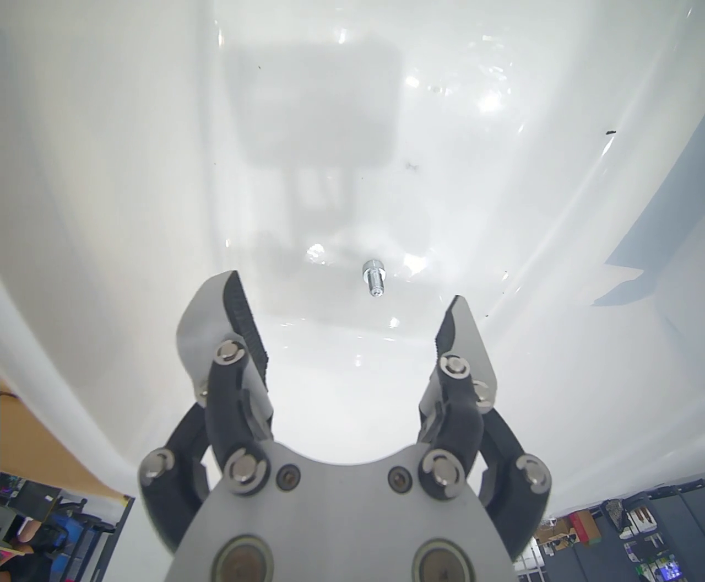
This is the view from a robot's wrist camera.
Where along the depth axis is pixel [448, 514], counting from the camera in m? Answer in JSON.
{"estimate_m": 0.052}
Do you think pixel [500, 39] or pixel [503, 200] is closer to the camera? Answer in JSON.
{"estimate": "pixel [500, 39]"}
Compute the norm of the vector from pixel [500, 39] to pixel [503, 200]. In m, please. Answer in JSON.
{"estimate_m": 0.064}
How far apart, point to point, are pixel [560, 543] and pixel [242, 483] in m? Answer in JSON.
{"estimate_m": 6.320}
